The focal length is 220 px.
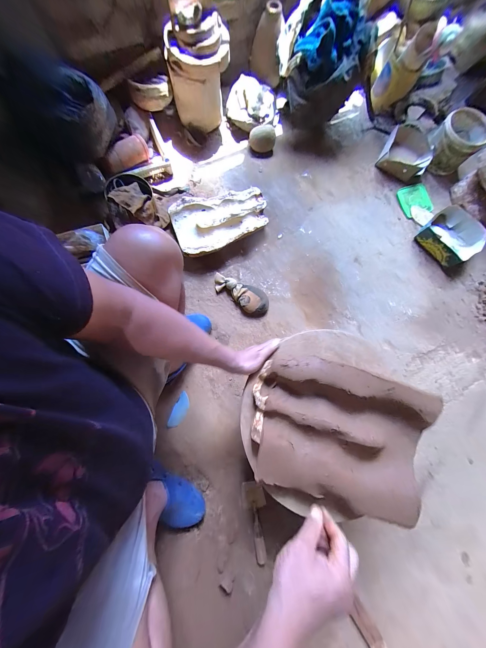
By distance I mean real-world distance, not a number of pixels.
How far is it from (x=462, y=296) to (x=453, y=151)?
1.844ft

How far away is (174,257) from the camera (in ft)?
1.25

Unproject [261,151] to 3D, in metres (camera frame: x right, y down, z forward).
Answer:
(0.076, -0.707, 0.895)

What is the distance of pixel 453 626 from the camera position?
71.2 cm

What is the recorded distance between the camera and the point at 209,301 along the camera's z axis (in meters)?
0.81

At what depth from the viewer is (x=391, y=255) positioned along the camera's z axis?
877 mm

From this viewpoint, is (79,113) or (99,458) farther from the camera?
(79,113)

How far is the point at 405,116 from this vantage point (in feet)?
2.97

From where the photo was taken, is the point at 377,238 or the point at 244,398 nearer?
the point at 244,398

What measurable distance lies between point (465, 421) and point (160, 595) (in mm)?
1029

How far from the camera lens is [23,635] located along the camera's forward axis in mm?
146

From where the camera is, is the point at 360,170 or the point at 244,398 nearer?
the point at 244,398

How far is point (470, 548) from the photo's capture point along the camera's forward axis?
2.279 feet

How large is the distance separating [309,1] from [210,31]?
0.34m

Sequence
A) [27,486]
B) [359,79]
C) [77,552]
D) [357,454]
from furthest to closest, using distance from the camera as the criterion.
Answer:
[359,79] > [357,454] > [77,552] > [27,486]

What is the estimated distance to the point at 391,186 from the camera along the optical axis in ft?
2.99

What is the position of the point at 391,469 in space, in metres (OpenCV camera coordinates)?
(0.298, 0.292, 0.437)

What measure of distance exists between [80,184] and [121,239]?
61.8cm

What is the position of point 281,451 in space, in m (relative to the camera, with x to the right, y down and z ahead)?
(0.075, 0.249, 0.427)

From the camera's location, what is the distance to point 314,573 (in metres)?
0.27

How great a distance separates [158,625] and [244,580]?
44.0cm

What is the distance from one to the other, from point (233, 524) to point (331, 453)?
504 mm

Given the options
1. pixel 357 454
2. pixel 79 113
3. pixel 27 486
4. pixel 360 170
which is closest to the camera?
pixel 27 486
